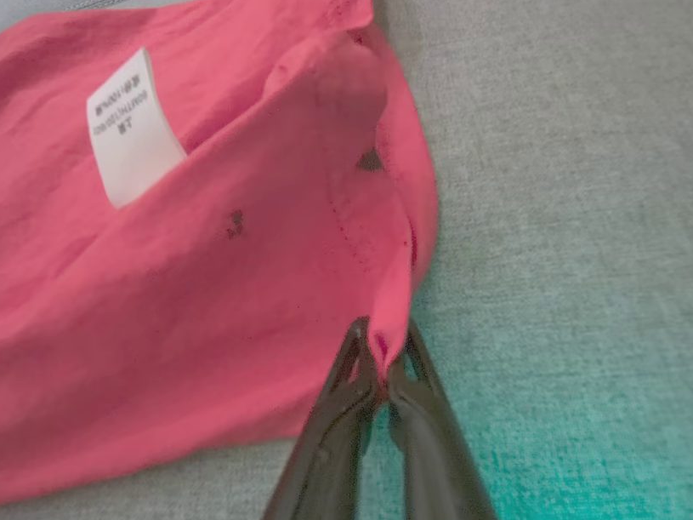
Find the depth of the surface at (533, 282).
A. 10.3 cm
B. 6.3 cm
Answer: A. 10.3 cm
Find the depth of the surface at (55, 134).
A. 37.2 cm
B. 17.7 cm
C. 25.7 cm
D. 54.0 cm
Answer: B. 17.7 cm
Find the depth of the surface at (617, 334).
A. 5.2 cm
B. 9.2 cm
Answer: B. 9.2 cm
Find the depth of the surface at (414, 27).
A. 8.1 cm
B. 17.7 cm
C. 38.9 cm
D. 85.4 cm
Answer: B. 17.7 cm
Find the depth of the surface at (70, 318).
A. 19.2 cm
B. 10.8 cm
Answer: B. 10.8 cm
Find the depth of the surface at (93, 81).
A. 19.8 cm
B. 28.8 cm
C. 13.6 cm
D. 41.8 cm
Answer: A. 19.8 cm
